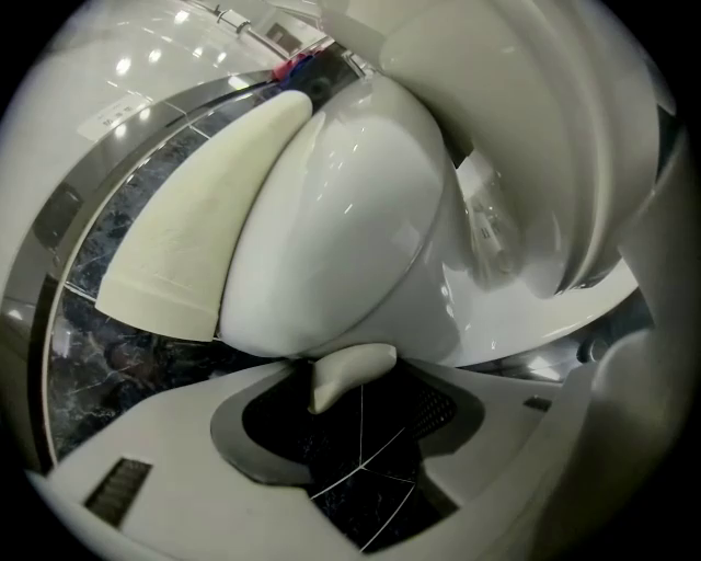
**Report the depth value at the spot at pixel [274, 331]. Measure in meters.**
The depth is 0.088 meters.

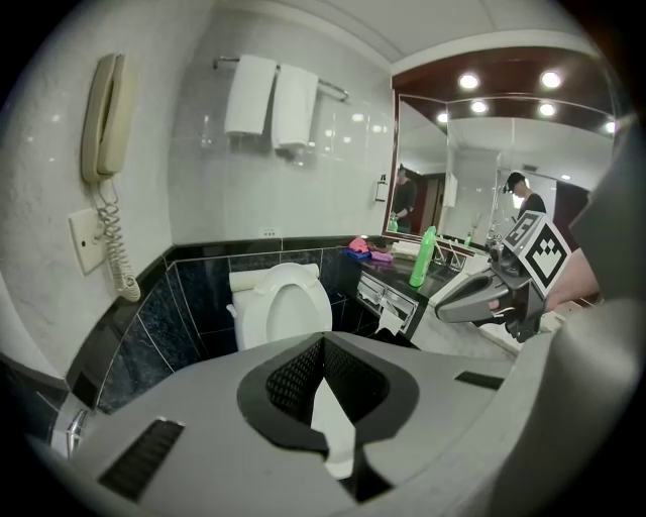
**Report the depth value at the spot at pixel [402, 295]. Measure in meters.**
The depth is 0.574 meters.

